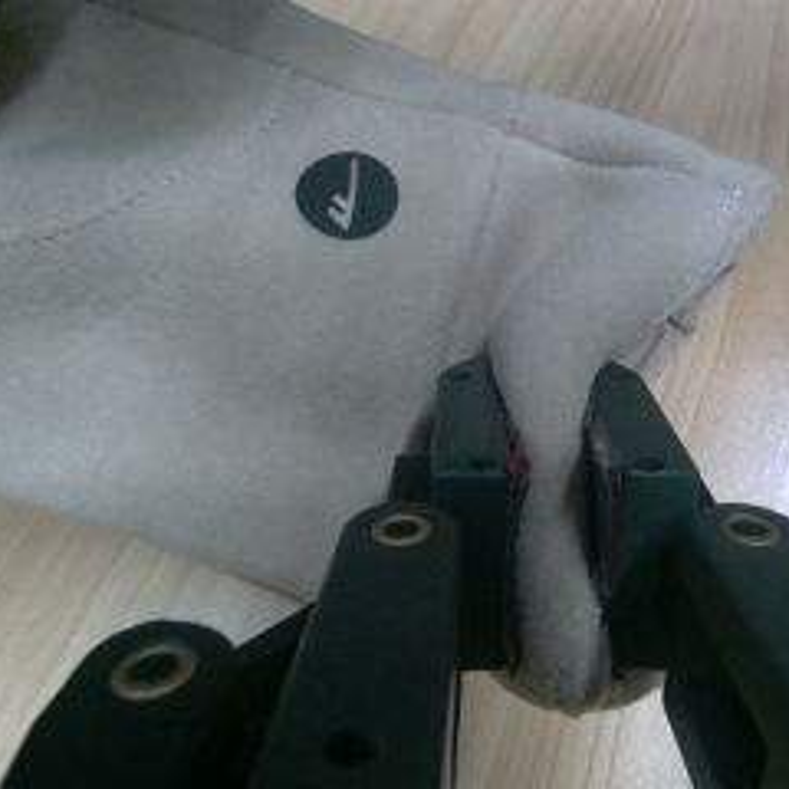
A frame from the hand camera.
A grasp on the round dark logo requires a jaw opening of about 0.021 m.
